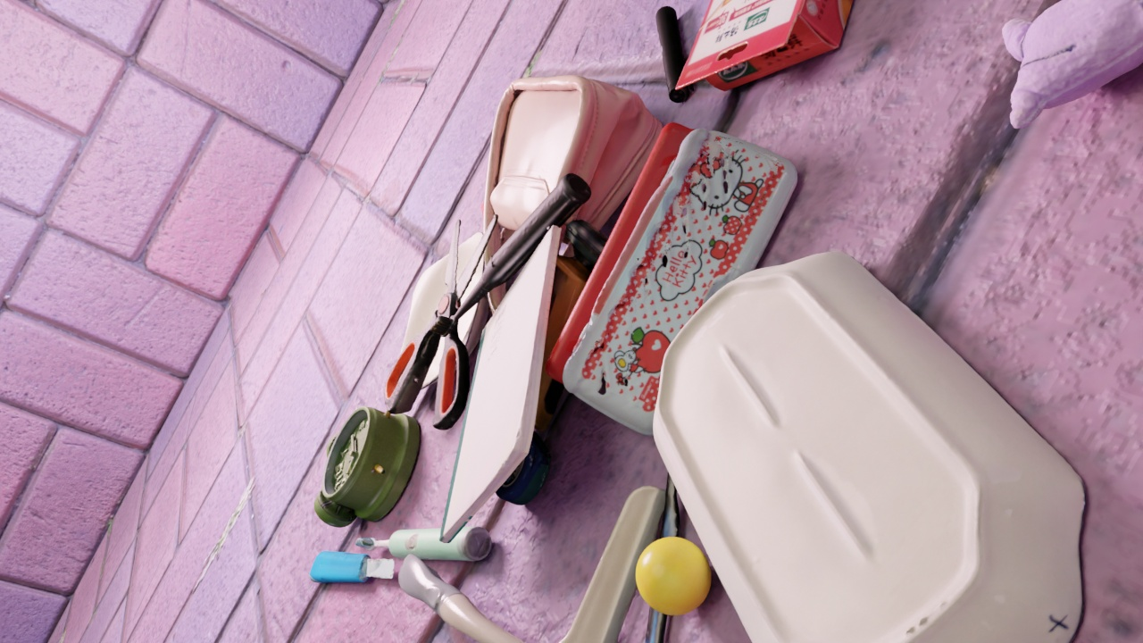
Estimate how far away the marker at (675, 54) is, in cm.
72.8
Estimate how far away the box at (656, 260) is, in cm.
56.7
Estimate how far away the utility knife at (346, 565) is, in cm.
81.8
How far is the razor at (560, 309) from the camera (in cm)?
64.7
